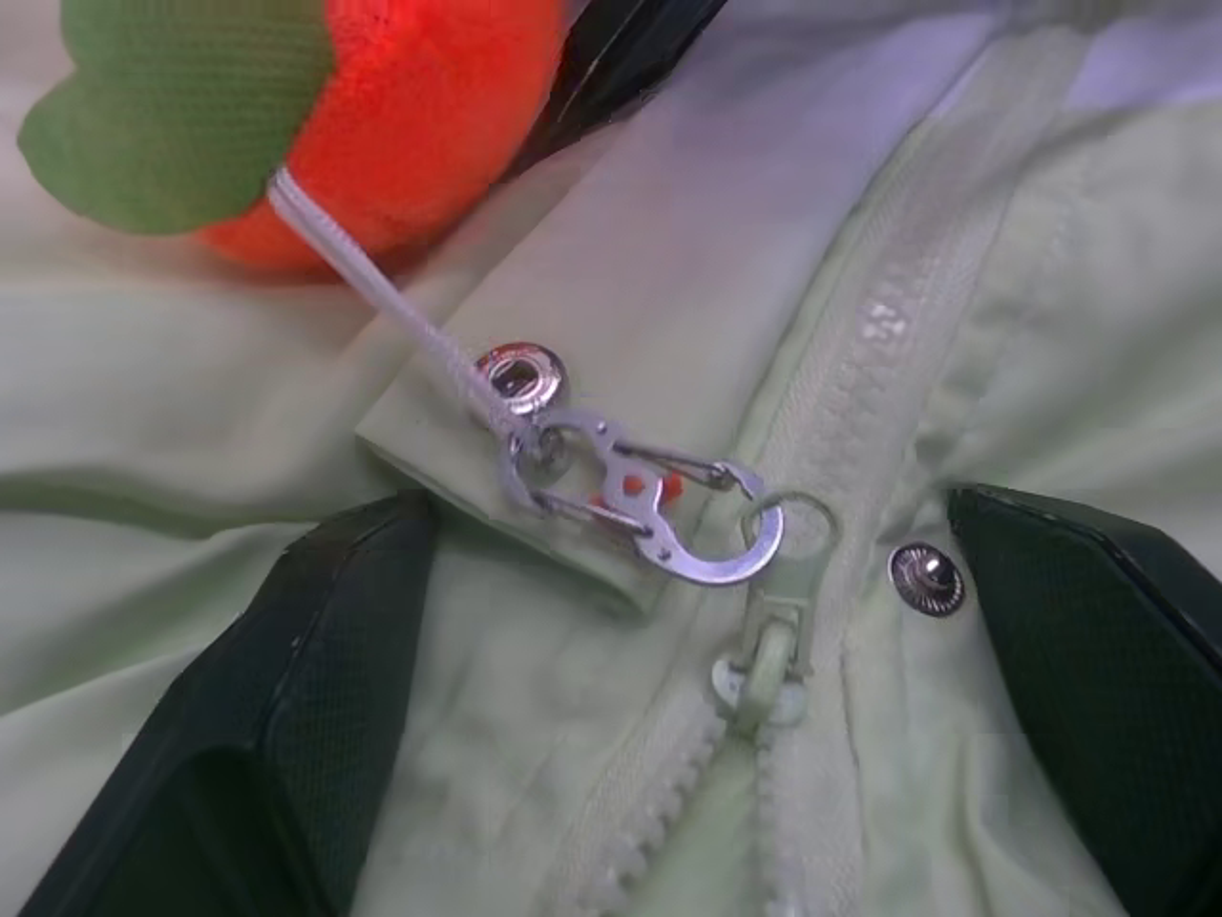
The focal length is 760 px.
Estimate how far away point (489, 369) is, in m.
0.10
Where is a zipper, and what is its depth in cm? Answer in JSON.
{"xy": [846, 419], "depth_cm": 10.1}
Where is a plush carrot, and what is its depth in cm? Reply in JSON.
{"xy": [396, 106], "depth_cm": 9.4}
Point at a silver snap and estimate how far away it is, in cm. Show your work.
Position in the image: (927, 577)
Edge pixels: (897, 550), (955, 608)
Apparent span = √((955 - 897)² + (608 - 550)²) = 82 px
Physical span ≈ 1.0 cm
Depth = focal length · physical span / apparent span = 760 · 1.0 / 82 = 9.3 cm
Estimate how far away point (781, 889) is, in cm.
7.4
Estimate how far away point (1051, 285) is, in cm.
10.8
